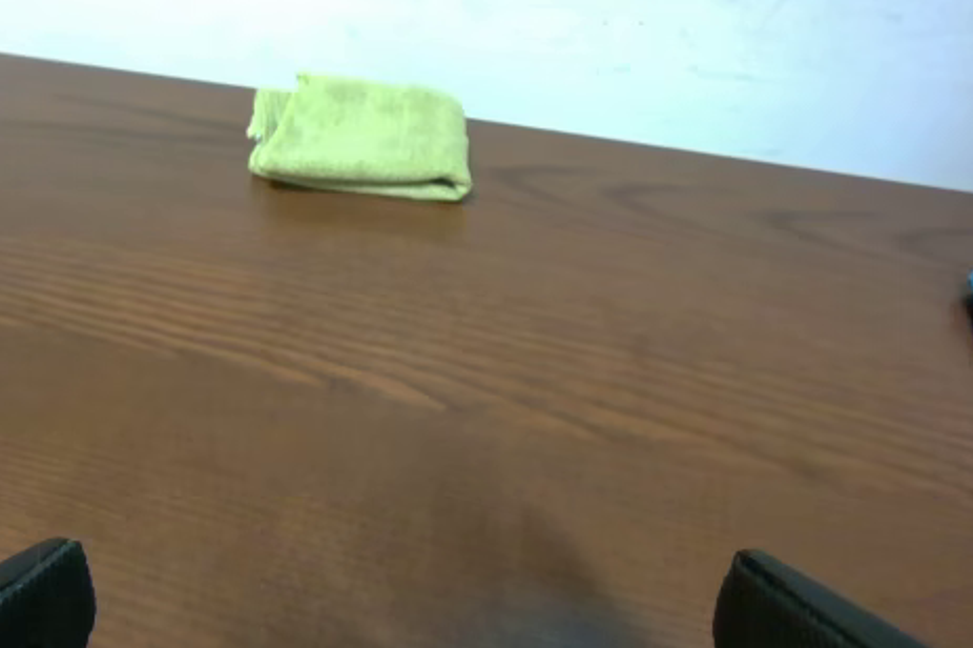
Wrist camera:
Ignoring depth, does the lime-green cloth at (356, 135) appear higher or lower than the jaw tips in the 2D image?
Higher.

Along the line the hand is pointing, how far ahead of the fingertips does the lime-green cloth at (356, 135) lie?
416 mm.

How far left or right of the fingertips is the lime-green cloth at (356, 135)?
30 mm to the left.

